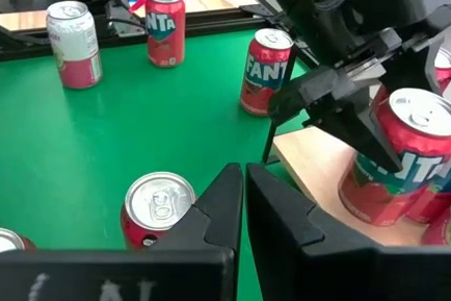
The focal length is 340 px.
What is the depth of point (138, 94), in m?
0.543
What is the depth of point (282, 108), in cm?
24.8
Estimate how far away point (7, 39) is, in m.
0.564
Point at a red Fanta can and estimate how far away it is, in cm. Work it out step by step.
Pixel: (164, 4)
Opposite edges: (147, 27), (184, 27)
Apparent span = 184 - 147 = 37 px
Actual span ~ 6.1 cm
Distance = focal length * actual span / apparent span = 340 * 6.1 / 37 = 56.1 cm
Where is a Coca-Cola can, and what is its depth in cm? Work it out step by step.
Pixel: (160, 199)
Opposite edges: (124, 232), (182, 177)
Apparent span = sqrt((182 - 124)**2 + (232 - 177)**2) = 80 px
Actual span ~ 6.1 cm
Distance = focal length * actual span / apparent span = 340 * 6.1 / 80 = 25.9 cm
